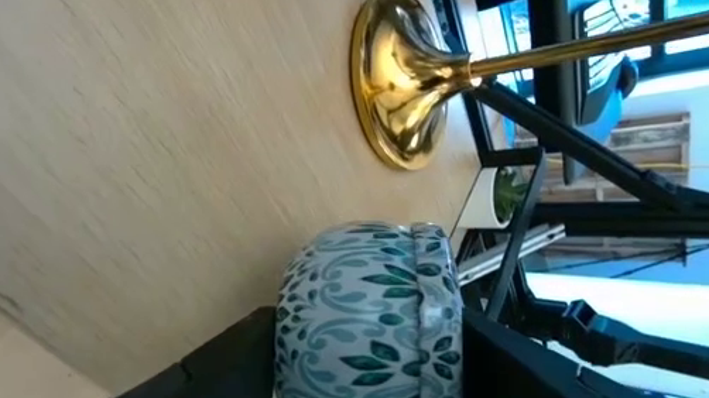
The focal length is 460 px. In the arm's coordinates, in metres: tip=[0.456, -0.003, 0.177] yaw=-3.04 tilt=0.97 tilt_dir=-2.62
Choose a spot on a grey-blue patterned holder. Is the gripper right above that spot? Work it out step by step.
Grey-blue patterned holder: at (367, 347)
Spot straight below the gripper: (263, 314)
Offset right in the picture ≈ -0.021 m (measured in the arm's xy plane; from this camera angle, the point appears right of the landing spot)
Offset up in the picture ≈ 0.000 m
Picture right, in the arm's axes = (cos(yaw), sin(yaw)) = (cos(-3.04), sin(-3.04)) = (-0.995, -0.101)
Picture up, in the arm's axes = (-sin(yaw), cos(yaw)) = (0.101, -0.995)
Move = offset right × picture right + offset up × picture up = -0.021 × (-0.995, -0.101) + 0.000 × (0.101, -0.995) = (0.021, 0.002) m
New position = tip + move = (0.456, -0.003) + (0.021, 0.002) = (0.477, -0.001) m
Length of the move = √(0.021² + 0.002²) = 0.021 m
Lined up (within 0.02 m)? 0.021 ≥ 0.02, so no
